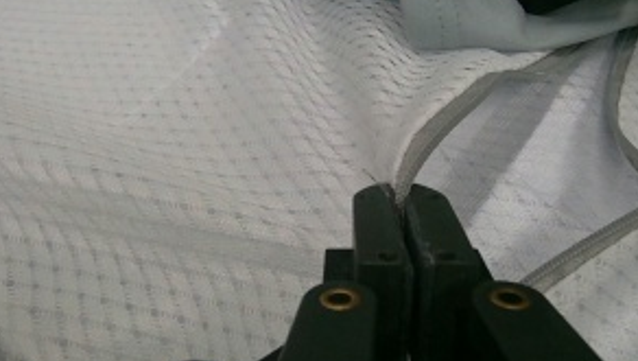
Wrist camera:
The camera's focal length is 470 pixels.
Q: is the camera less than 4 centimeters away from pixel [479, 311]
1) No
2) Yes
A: 1)
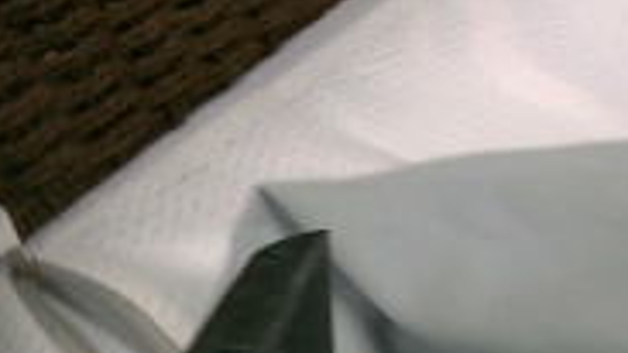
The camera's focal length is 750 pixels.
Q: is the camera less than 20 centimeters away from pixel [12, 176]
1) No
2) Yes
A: 1)
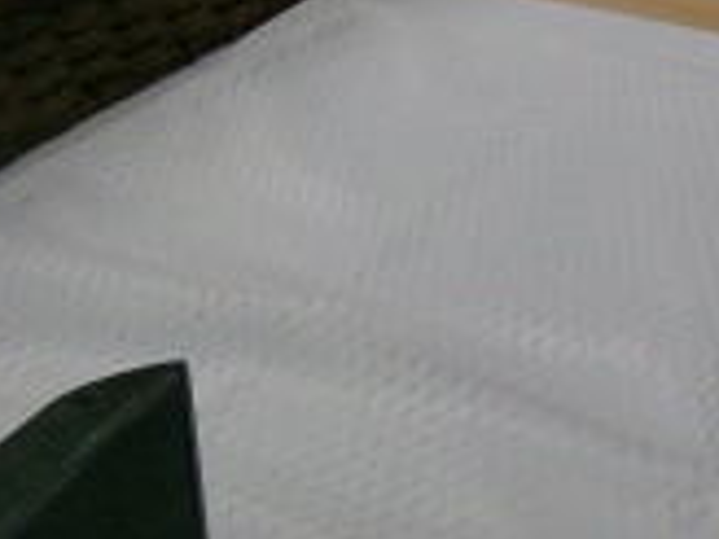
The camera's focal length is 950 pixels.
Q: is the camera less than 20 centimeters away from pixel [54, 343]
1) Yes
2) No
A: 2)
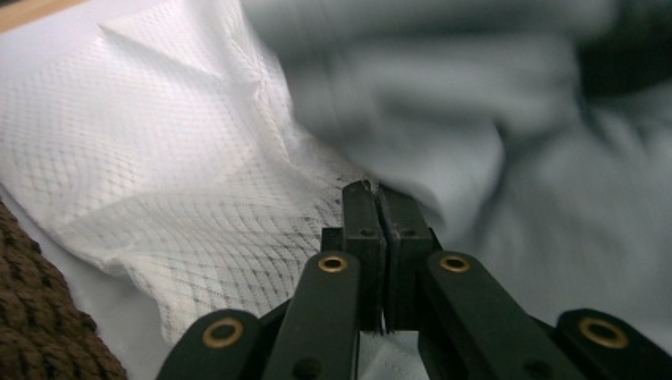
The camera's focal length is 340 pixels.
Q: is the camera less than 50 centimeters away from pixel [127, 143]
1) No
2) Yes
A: 2)
